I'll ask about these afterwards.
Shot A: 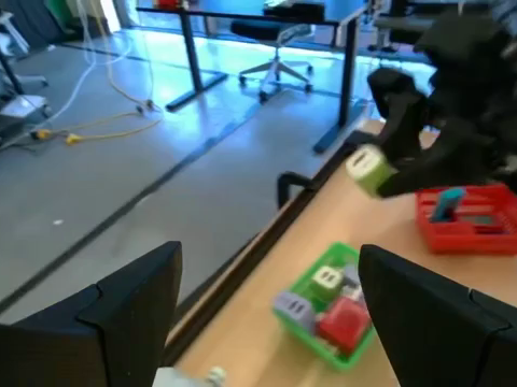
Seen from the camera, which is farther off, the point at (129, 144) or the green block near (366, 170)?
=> The point at (129, 144)
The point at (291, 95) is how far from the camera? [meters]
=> 2.86 m
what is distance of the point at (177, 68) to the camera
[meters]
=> 3.44 m
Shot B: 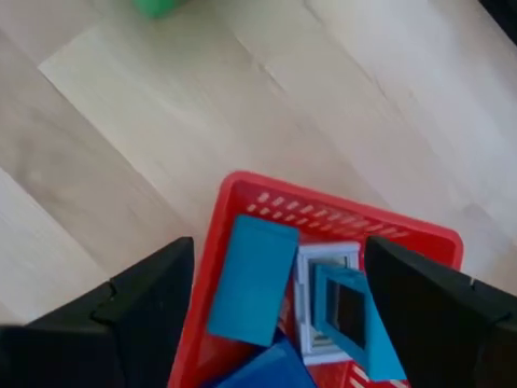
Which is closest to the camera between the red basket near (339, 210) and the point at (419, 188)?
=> The red basket near (339, 210)
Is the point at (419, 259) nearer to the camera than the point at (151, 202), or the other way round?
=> The point at (419, 259)
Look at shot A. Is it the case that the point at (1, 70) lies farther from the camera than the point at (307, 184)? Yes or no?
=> Yes
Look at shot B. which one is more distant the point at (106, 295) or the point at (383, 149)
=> The point at (383, 149)
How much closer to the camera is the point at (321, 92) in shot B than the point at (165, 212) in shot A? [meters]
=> 1.69 m
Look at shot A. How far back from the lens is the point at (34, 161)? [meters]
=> 2.37 m
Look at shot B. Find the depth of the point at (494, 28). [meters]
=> 0.24 m
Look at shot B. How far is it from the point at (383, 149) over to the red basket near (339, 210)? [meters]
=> 0.08 m
